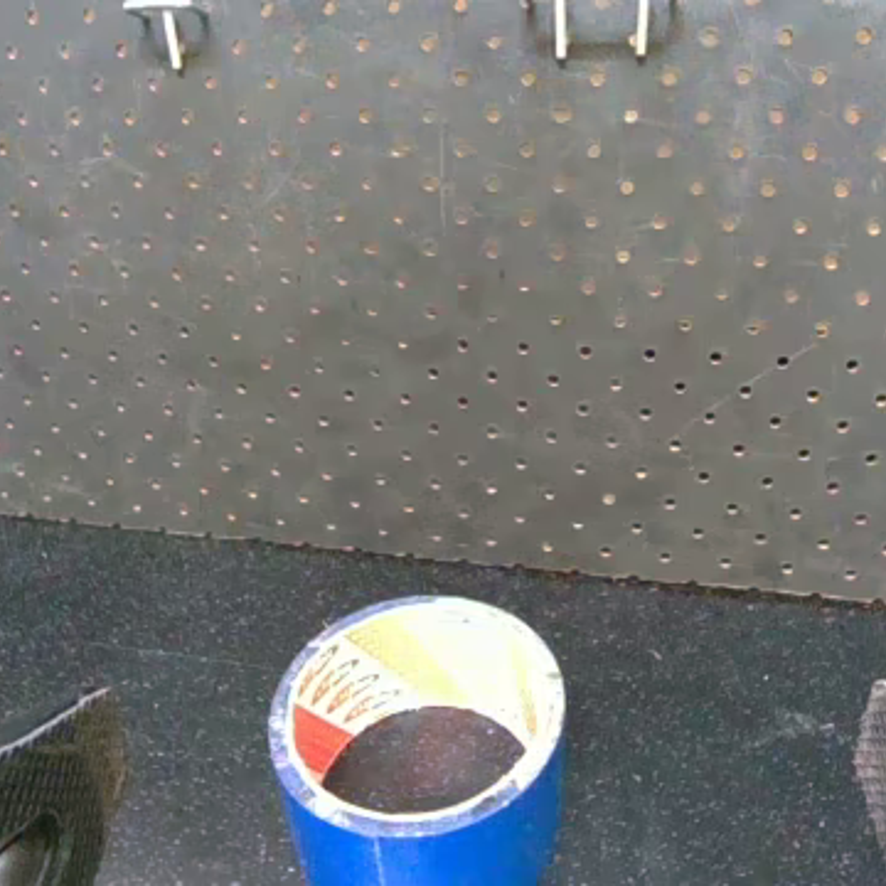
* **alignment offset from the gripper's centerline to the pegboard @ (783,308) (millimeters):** 107 right; 24 down
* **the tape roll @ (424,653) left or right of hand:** left
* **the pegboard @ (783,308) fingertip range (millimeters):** 251
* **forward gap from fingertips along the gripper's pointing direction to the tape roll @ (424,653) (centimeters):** 14.8
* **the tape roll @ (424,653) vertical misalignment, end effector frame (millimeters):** 129 down
